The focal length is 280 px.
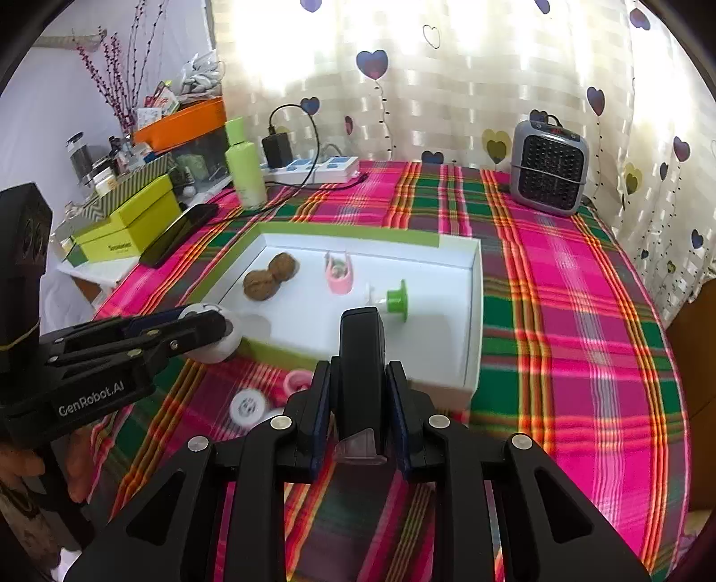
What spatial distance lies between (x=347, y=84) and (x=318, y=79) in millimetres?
74

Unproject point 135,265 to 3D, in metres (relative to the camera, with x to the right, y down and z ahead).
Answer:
(-0.380, -0.060, 0.359)

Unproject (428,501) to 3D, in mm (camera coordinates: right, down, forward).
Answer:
(42, 117, 125)

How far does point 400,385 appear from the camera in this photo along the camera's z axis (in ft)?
0.32

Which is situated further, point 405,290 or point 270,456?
point 405,290

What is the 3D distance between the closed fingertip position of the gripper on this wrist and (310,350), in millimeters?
88

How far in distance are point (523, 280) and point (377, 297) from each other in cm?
14.7

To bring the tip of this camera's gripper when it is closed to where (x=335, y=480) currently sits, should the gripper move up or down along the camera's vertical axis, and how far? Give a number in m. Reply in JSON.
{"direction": "down", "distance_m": 0.072}

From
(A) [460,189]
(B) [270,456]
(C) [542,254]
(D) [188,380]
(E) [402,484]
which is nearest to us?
(B) [270,456]

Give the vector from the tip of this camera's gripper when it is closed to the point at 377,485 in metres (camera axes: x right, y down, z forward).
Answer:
(0.012, 0.073, 0.007)

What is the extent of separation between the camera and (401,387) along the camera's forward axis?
96 millimetres

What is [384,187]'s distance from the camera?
40.6 centimetres

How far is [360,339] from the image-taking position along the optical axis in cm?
11.3

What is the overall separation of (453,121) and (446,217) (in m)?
0.28

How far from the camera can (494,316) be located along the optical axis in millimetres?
210

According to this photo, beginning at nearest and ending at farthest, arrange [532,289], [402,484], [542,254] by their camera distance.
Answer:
[402,484] < [532,289] < [542,254]

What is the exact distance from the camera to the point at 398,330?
213 mm

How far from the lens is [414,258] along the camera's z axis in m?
0.26

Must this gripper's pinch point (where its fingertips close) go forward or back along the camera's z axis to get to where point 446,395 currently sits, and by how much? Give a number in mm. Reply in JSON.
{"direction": "forward", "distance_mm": 19}

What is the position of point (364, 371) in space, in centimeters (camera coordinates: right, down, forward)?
(0.3, 2.8, 10.5)

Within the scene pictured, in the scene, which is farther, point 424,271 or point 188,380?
point 424,271

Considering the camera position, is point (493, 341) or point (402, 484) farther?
point (493, 341)

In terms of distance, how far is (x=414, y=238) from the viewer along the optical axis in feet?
0.81

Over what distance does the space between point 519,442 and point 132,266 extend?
0.54 m

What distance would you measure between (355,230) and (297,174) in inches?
10.20

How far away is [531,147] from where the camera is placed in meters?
0.27

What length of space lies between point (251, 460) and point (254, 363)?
15.5 cm
